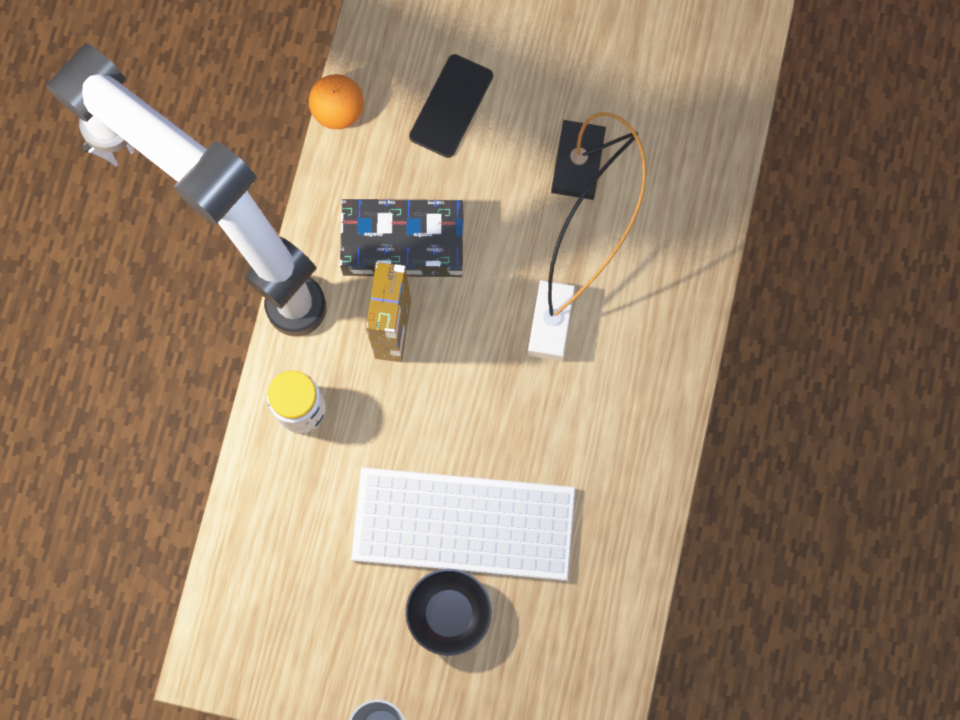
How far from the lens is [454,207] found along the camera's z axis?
2274 millimetres

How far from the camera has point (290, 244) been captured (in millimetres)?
2089

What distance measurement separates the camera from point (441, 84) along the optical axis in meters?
2.364

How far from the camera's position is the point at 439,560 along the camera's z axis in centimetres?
220.9

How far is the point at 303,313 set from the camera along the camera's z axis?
225.0 cm

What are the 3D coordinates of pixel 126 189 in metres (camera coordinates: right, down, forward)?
(-0.716, -0.346, 3.233)

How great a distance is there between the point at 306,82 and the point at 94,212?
1.660 feet

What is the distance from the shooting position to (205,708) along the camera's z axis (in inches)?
85.84

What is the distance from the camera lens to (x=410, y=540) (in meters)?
2.212

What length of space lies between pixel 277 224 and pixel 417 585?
1.232 meters

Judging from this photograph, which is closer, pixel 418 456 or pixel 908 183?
pixel 418 456

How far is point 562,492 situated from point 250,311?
114.6 centimetres

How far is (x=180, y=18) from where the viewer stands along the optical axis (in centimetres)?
331.1

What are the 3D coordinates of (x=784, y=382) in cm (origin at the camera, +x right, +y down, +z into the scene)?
(60.1, 4.4, 314.7)

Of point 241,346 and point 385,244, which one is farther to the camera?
point 241,346

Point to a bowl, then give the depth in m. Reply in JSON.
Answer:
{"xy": [448, 612], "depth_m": 2.204}

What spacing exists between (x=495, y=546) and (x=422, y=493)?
12.6cm
